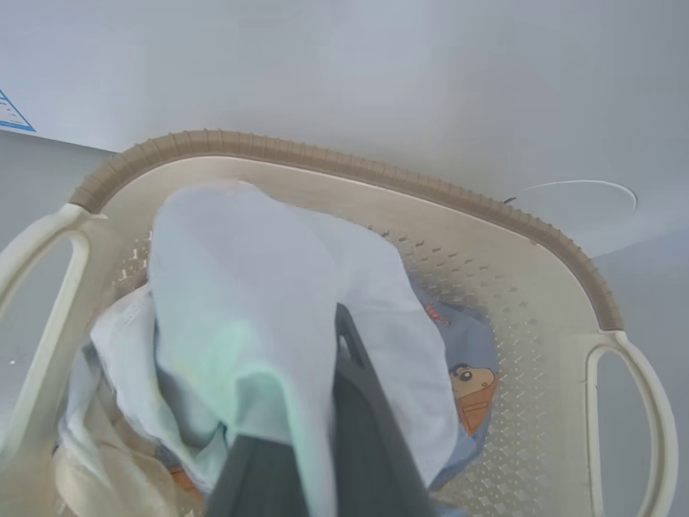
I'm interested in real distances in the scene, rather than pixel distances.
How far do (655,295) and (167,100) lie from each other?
52.2 centimetres

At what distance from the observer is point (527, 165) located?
0.24 m

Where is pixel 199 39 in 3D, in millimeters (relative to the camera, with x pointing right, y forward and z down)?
(-69, 160, -104)

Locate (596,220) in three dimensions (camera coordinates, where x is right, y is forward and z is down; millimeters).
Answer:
(213, 302, -33)

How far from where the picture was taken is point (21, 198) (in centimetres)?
26.3

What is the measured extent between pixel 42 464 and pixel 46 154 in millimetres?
258

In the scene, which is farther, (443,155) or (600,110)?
(443,155)

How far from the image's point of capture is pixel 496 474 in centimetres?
24.0

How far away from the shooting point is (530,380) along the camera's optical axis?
0.24 m

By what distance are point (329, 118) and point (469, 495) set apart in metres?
0.27

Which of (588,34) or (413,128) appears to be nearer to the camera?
(588,34)

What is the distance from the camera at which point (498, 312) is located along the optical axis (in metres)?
0.26

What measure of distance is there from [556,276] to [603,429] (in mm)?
237

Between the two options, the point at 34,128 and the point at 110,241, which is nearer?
the point at 110,241

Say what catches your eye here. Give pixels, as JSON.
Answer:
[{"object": "pale garment", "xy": [244, 301]}]

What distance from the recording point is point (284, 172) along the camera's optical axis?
18.2cm

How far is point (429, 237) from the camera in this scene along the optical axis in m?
0.23

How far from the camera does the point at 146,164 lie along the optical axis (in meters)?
0.15
